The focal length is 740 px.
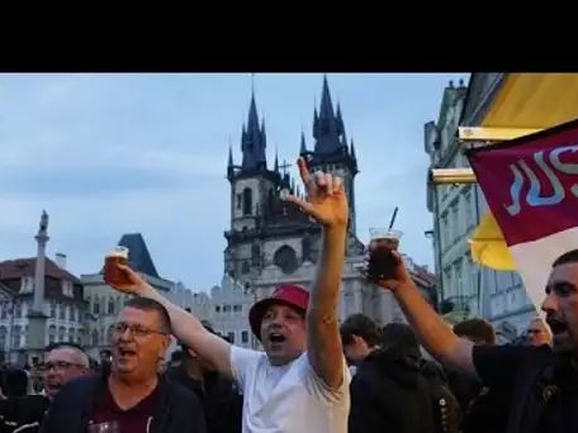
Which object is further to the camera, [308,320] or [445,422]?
[445,422]

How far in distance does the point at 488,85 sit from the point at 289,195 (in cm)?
215

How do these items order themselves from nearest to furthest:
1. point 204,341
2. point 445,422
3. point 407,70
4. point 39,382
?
point 407,70
point 204,341
point 445,422
point 39,382

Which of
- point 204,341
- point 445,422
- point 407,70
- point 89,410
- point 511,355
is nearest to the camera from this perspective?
point 407,70

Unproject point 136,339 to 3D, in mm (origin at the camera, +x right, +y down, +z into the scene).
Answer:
(-699, 567, 3446)

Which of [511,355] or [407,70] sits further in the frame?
[511,355]

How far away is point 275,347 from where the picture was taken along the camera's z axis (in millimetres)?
3372

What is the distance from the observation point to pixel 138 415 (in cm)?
324

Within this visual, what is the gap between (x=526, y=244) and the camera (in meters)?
3.37

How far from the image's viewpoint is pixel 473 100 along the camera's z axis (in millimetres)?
5327

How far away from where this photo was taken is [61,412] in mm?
3218

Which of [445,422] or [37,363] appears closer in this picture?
[445,422]

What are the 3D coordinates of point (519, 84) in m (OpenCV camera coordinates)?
(1.22, -0.71, 3.91)

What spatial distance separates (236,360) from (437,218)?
42995 millimetres

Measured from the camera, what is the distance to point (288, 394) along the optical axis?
10.2 ft

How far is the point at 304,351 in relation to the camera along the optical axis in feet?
10.9

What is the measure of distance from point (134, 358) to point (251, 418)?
0.60 metres

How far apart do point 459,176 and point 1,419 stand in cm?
345

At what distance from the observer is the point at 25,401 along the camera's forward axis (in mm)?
5087

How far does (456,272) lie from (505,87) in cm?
3826

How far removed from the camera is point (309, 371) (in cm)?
309

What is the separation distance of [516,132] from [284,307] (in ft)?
6.48

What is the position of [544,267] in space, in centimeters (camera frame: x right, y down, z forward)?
(115, 23, 331)
